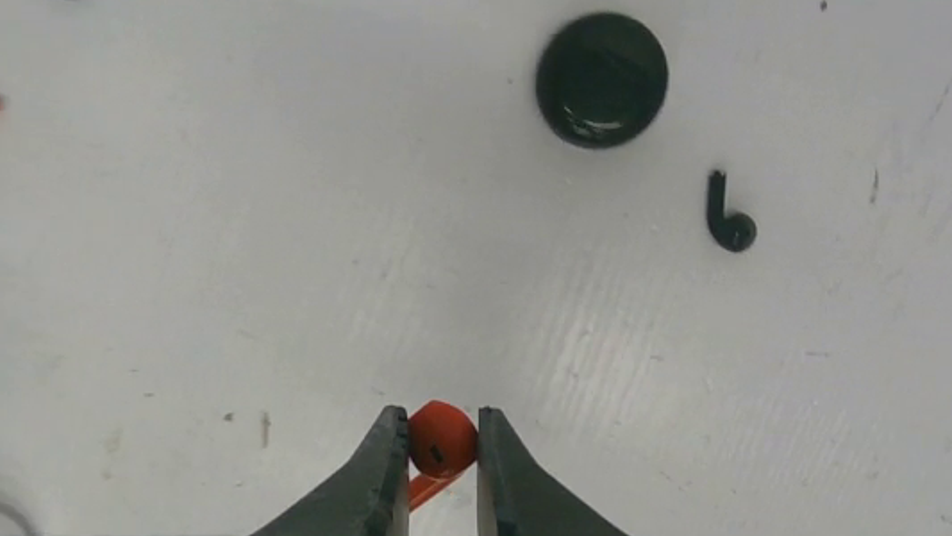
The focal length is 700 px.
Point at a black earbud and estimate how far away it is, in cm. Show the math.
Pixel: (733, 231)
Edges: (708, 188), (745, 249)
Apparent size = √((745 − 708)² + (249 − 188)²) = 71 px
Actual size ≈ 2.8 cm
Distance = focal length × actual size / apparent size = 700 × 2.8 / 71 = 27.6 cm
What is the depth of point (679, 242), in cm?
27.7
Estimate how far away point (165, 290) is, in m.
0.288
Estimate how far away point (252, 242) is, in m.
0.284
